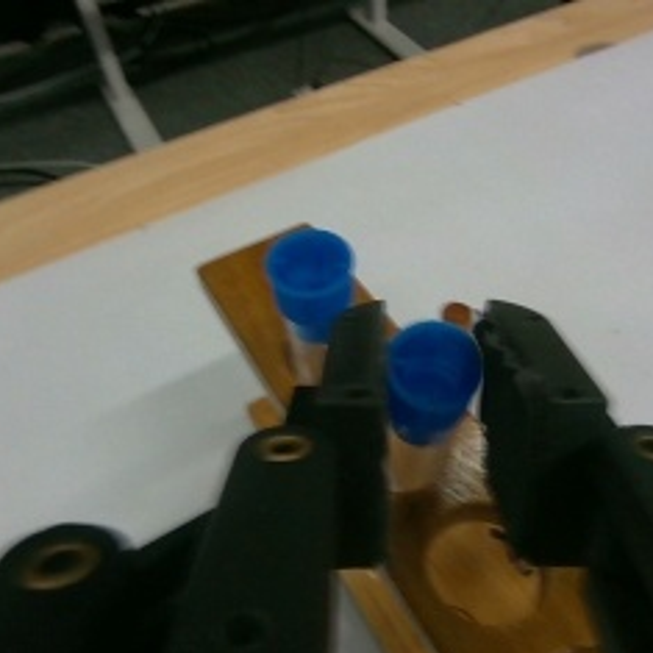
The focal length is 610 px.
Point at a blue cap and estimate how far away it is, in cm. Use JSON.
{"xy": [432, 354], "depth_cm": 8.7}
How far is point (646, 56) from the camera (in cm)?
40.2
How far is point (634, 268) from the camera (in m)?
0.278
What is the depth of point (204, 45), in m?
1.743
